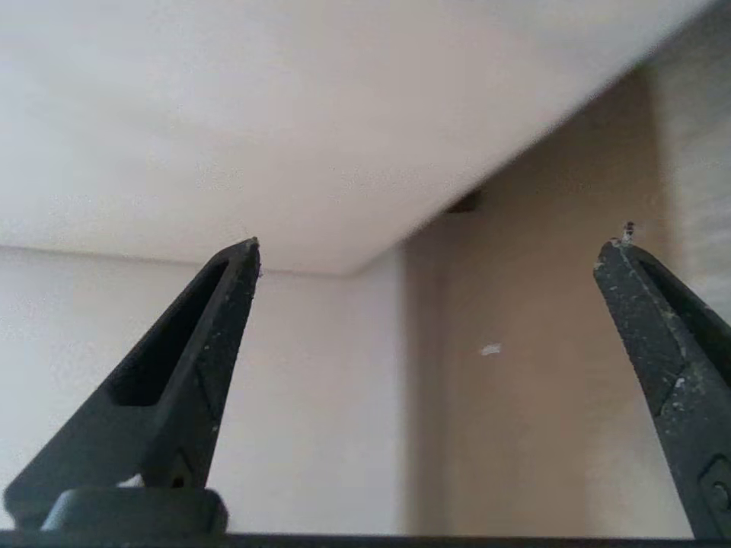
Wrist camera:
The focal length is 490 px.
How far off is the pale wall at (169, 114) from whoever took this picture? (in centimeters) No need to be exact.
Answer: 32 cm
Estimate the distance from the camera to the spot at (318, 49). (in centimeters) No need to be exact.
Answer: 25 cm
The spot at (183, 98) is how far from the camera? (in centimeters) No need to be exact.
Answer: 30 cm
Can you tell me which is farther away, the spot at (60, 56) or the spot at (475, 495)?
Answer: the spot at (475, 495)
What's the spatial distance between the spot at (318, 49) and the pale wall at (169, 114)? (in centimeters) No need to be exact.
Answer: 12 cm
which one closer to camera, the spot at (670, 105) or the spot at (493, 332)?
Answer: the spot at (670, 105)
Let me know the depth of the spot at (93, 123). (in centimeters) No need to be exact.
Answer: 33 cm
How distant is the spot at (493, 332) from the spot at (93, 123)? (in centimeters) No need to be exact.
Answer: 49 cm
